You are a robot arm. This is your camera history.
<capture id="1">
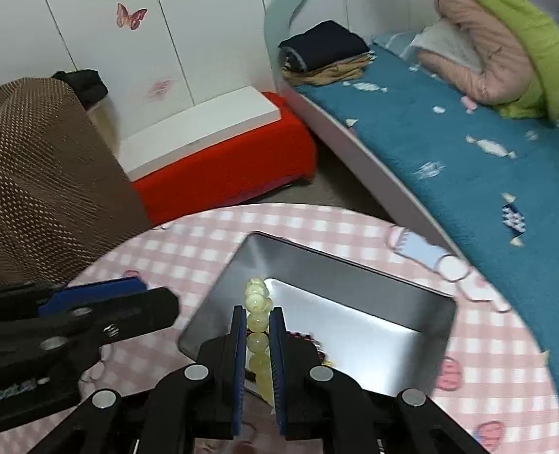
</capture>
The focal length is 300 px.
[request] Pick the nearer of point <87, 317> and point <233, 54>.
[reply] Point <87, 317>
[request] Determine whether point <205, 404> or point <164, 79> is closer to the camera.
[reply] Point <205, 404>
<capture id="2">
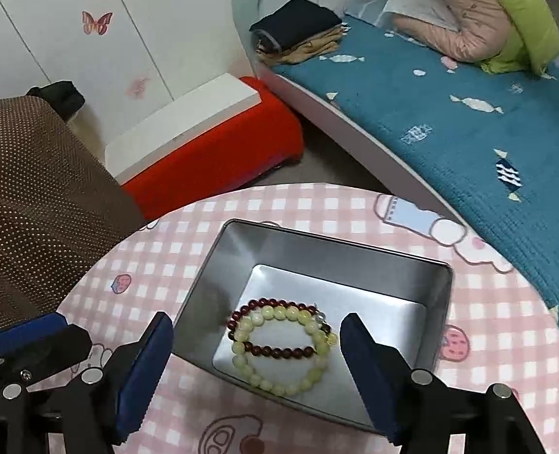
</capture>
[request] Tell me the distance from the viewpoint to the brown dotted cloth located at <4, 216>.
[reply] 0.385 meters
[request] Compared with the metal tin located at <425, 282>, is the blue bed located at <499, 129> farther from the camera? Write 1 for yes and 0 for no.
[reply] 1
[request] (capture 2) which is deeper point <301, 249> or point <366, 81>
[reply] Point <366, 81>
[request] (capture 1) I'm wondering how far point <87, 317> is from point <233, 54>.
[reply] 1.272 meters
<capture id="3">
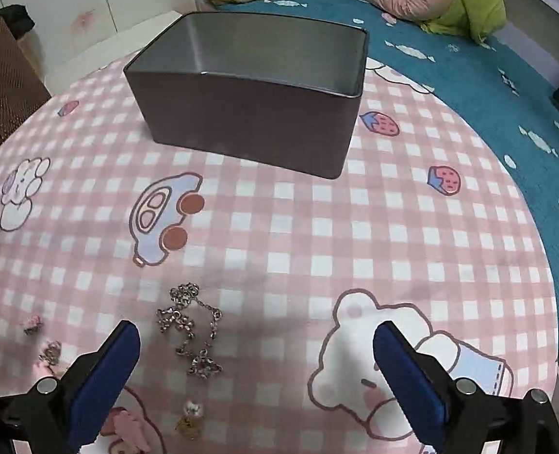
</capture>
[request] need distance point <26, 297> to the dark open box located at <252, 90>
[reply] 0.200 meters
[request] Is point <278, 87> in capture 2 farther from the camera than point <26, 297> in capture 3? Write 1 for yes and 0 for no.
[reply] 1
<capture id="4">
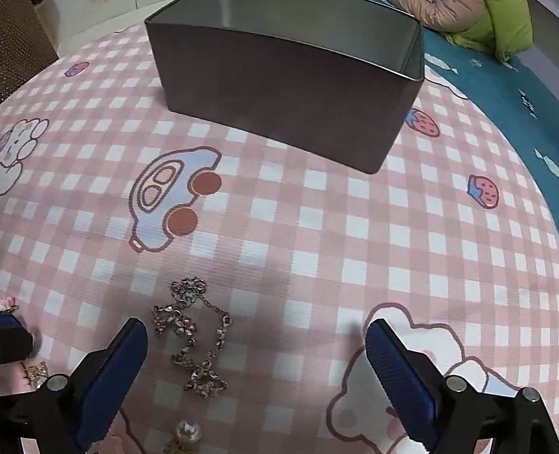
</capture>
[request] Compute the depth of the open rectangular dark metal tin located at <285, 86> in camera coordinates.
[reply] 0.133 meters
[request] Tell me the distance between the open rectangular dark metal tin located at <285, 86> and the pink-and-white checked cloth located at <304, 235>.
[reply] 0.074 meters
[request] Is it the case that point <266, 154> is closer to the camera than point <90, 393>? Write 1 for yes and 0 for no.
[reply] 0
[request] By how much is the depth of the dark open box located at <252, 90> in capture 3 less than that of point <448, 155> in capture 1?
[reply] 0.567 meters
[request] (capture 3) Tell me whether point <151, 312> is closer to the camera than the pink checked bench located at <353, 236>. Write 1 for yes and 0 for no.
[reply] 1
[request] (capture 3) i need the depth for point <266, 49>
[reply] 0.210 meters
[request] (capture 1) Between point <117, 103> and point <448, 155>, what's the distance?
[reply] 1.210 meters
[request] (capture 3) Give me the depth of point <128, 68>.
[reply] 0.152 meters
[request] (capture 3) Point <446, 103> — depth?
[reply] 0.662 meters
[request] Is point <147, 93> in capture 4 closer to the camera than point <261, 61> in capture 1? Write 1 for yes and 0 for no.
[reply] 1
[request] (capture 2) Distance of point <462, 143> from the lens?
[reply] 0.622 meters
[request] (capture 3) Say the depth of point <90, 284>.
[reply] 0.156 meters
